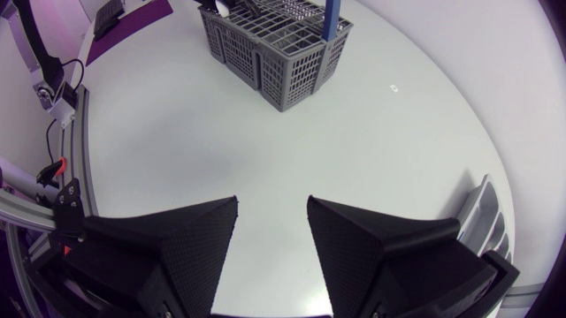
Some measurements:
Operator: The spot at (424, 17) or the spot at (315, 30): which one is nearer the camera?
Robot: the spot at (315, 30)
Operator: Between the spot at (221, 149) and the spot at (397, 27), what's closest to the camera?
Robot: the spot at (221, 149)
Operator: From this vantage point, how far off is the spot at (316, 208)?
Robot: 10.6 cm
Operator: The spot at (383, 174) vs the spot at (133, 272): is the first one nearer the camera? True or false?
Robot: false
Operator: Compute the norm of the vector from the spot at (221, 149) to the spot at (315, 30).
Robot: 21.4 cm
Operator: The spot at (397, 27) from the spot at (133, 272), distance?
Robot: 74.4 cm
